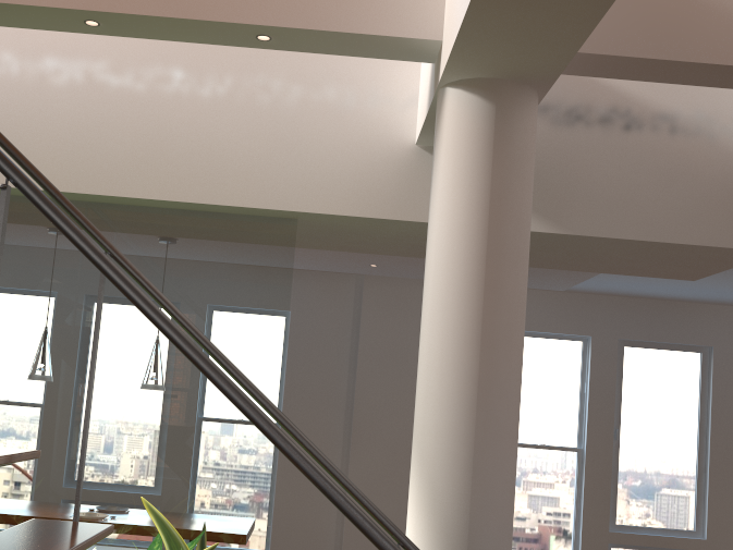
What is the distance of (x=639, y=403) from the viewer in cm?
863

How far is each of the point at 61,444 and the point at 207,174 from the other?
1214 millimetres

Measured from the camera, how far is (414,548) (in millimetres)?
2367

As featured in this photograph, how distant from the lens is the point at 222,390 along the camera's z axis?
1.62 meters

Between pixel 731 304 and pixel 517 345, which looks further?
pixel 731 304

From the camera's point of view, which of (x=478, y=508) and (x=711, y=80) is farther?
(x=711, y=80)

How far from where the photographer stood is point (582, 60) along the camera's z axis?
3204 millimetres

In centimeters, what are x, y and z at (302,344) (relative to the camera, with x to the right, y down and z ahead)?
(-57, 61, 846)

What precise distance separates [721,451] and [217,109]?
6364 mm

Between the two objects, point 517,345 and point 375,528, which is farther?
point 517,345

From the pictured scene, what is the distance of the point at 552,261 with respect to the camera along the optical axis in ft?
14.8

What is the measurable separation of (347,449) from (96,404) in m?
4.75

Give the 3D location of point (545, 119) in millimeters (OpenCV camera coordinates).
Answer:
(712, -621, 3899)

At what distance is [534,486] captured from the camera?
334 inches

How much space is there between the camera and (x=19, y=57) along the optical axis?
12.5 feet

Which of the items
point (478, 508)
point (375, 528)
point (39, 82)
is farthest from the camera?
point (39, 82)

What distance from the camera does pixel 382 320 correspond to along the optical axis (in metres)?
8.40

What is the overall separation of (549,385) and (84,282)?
18.4ft

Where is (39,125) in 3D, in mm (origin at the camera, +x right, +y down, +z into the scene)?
(-1291, -589, 3786)

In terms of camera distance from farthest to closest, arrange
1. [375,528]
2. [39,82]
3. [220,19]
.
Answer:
[39,82]
[220,19]
[375,528]

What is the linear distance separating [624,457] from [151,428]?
5775mm

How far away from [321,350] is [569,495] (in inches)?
98.7

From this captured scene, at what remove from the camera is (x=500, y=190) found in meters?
3.01
